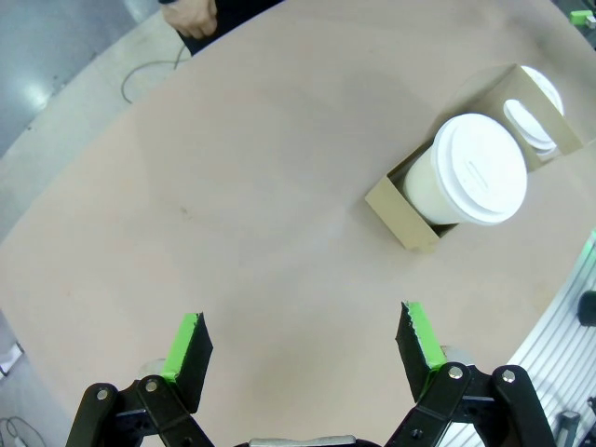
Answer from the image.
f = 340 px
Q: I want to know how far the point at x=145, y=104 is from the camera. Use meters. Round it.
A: 0.41 meters
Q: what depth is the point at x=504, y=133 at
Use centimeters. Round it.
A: 23 centimeters
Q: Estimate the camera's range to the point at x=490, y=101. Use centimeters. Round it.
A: 23 centimeters
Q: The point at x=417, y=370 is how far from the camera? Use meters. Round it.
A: 0.11 meters
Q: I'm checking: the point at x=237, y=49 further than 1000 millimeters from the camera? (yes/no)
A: No
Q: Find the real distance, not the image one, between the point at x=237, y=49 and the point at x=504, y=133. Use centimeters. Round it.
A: 37 centimeters
